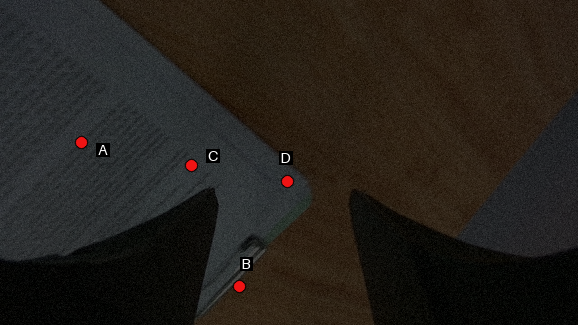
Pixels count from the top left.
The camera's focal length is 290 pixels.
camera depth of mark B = 11.3 inches
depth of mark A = 6.9 inches
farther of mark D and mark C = mark D
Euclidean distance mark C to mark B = 5.7 inches
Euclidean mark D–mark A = 5.9 inches
